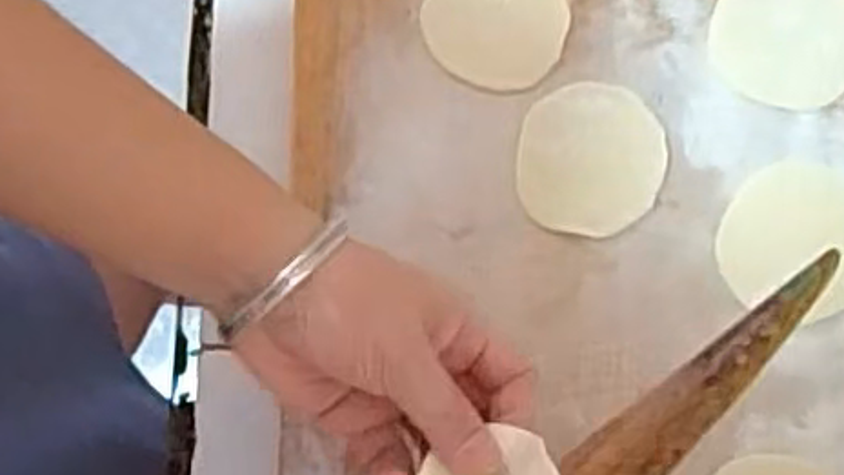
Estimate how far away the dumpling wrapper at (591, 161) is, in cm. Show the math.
Edges: (593, 81), (593, 242)
True size ≈ 7.1 cm
Apparent size = 242 − 81 = 161 px
Focal length ≈ 1140 px
Distance = focal length × true size ÷ apparent size = 1140 × 7.1 ÷ 161 = 50.3 cm
